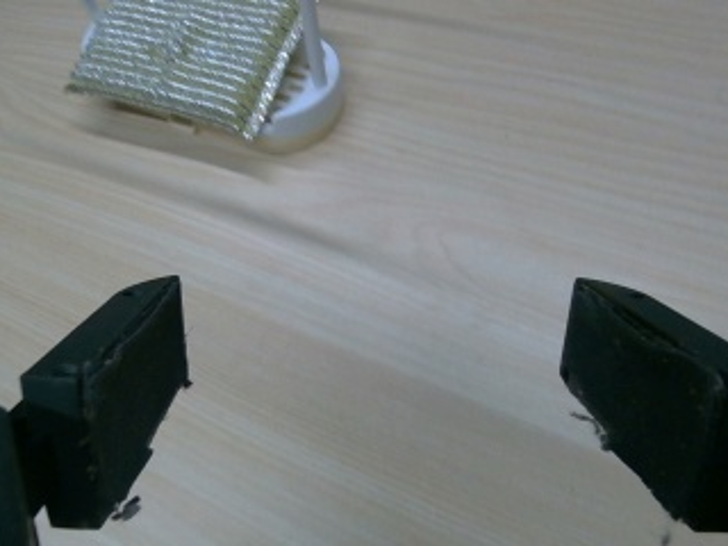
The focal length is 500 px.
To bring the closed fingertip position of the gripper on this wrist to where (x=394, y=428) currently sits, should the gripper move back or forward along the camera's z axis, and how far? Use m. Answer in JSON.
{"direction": "forward", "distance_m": 0.092}

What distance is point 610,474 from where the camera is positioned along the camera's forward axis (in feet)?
0.631

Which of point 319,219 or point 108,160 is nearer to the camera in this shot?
point 319,219

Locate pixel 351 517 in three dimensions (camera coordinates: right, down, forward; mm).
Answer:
(-5, 95, 192)

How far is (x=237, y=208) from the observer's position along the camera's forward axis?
25.8 centimetres

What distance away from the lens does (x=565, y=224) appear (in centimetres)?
24.0

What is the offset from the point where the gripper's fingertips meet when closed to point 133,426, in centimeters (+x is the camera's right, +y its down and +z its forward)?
(-3.7, 1.5, -3.9)

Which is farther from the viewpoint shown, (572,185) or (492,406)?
(572,185)

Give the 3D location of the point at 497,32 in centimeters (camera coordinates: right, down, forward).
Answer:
(7.8, -14.2, 29.7)

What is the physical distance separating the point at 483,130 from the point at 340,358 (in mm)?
144

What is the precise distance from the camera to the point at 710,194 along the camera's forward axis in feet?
0.790

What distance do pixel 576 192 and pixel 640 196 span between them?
0.029 meters

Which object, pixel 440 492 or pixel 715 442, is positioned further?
pixel 440 492

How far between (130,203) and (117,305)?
0.210 meters

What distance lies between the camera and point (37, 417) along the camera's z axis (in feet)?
0.201

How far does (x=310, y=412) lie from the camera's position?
0.210m

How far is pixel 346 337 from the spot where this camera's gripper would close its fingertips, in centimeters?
11.3

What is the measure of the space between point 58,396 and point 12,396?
0.211 metres

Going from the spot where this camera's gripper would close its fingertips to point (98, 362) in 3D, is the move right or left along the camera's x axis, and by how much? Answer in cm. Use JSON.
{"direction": "left", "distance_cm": 3.7}

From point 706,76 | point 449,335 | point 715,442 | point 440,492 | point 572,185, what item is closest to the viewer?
point 715,442

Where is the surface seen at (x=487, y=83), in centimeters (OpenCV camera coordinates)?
(6.9, -10.6, 28.1)

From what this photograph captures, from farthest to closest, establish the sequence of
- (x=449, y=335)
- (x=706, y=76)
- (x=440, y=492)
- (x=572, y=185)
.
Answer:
(x=706, y=76) → (x=572, y=185) → (x=449, y=335) → (x=440, y=492)

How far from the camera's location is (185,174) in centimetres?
27.1

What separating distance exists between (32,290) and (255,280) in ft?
0.399

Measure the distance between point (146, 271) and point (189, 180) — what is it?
57 millimetres

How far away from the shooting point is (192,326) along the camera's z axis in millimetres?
231

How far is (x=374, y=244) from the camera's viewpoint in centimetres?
24.3
